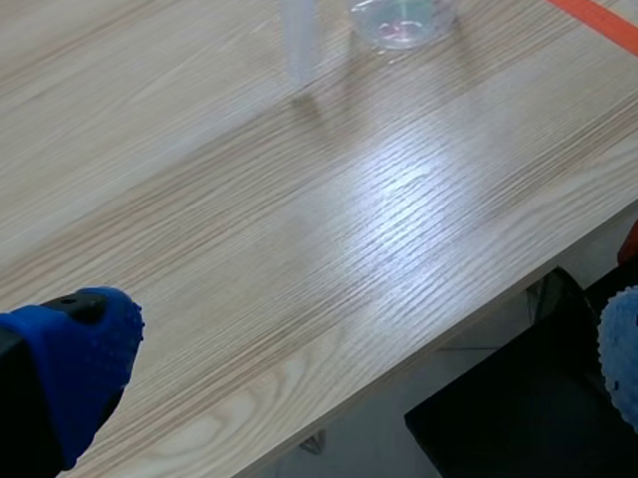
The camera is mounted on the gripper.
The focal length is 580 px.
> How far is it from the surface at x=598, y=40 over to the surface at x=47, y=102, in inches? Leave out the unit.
15.4
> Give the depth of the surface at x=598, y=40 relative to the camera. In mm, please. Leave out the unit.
379
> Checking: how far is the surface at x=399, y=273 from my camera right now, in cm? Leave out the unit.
31.3
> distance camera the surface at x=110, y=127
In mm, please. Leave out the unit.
420
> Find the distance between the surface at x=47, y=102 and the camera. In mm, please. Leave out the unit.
449
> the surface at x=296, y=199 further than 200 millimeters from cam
yes
